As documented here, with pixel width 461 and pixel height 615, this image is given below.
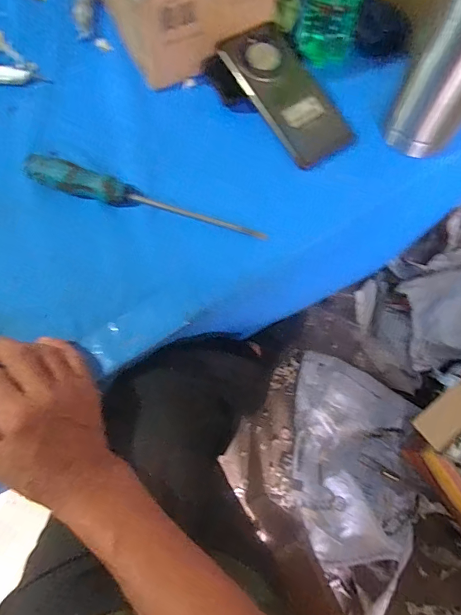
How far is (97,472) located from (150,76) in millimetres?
428

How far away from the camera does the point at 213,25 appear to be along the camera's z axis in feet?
1.45

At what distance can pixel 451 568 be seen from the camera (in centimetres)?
86.4

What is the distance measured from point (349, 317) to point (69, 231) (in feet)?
2.48

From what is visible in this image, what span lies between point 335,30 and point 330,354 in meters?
0.72

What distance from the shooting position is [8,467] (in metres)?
0.32

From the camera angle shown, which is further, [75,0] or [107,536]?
[75,0]

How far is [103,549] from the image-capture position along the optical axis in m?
0.31

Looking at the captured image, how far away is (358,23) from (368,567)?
2.950 ft

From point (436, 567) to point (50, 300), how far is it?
3.112 ft

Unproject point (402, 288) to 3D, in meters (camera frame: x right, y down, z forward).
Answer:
(0.372, -0.042, 0.894)

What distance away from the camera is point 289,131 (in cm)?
44.7

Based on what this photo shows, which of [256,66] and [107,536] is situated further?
[256,66]

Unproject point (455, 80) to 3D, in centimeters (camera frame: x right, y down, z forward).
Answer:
(20.8, -20.9, 38.1)

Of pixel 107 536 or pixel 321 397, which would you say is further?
pixel 321 397

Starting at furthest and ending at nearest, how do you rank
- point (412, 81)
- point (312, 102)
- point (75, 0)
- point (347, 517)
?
point (347, 517), point (75, 0), point (312, 102), point (412, 81)

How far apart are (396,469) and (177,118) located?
0.84 metres

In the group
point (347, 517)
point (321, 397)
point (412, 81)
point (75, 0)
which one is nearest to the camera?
point (412, 81)

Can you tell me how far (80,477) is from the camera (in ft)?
1.08

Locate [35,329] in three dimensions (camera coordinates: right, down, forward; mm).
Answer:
(-183, 21, 389)

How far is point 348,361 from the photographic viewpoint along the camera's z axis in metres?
1.01

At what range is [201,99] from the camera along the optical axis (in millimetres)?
475

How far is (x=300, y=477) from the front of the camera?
2.972 feet
